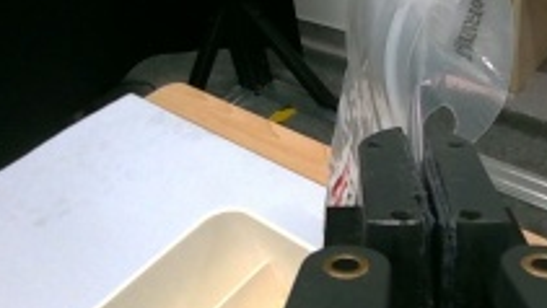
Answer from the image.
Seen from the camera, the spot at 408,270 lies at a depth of 8 cm.
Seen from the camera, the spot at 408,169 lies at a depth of 9 cm.
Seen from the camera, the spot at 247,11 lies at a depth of 162 cm.
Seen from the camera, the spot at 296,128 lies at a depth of 163 cm.
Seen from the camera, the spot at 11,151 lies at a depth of 165 cm.
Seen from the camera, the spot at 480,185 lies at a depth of 8 cm.
